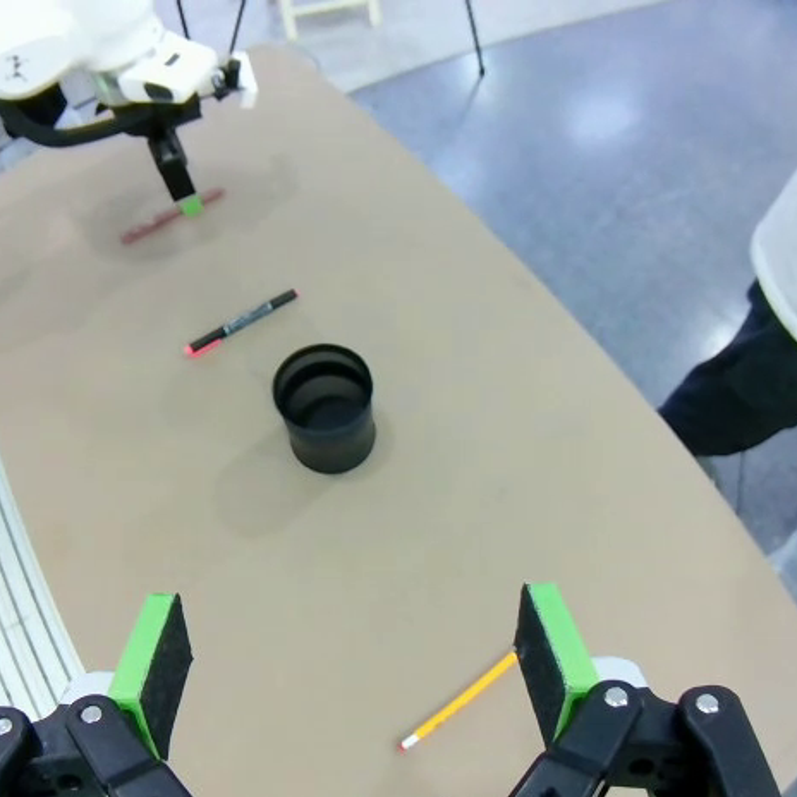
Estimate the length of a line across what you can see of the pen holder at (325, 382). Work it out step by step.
Real size ≈ 11.7 cm
Edge pixels: (319, 344), (328, 472)
Apparent size = √((328 - 319)² + (472 - 344)²) = 128 px
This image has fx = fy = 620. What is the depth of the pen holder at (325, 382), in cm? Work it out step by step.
Distance = focal length × real size / apparent size = 620 × 11.7 / 128 = 56.7 cm
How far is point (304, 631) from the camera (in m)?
0.523
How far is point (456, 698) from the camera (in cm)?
49.1
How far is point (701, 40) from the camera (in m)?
2.348
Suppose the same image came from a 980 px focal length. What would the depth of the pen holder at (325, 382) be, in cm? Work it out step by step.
Distance = focal length × real size / apparent size = 980 × 11.7 / 128 = 89.6 cm
